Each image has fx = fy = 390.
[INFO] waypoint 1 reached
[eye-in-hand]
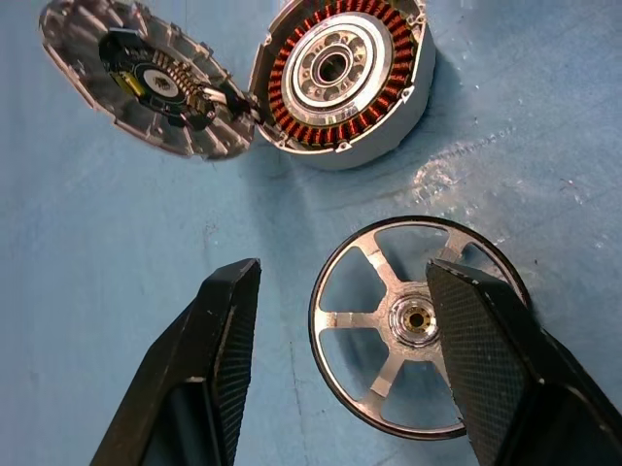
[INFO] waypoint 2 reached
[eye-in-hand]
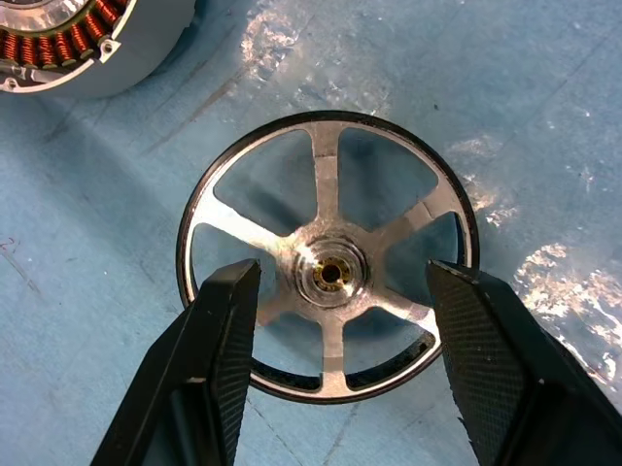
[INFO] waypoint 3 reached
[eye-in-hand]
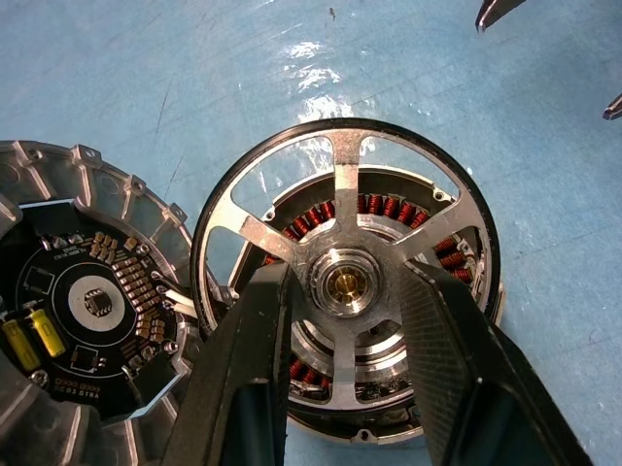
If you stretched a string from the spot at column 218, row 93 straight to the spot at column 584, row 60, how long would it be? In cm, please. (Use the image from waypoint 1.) 16.0
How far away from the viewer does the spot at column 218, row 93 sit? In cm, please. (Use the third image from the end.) 18.5
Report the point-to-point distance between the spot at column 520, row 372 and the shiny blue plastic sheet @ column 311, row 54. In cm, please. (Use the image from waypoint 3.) 21.1
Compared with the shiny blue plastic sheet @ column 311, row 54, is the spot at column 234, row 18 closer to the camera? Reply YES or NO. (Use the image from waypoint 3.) NO
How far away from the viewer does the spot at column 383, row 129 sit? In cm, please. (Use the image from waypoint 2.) 10.8
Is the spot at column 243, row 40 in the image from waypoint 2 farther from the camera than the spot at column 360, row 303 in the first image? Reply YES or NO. NO
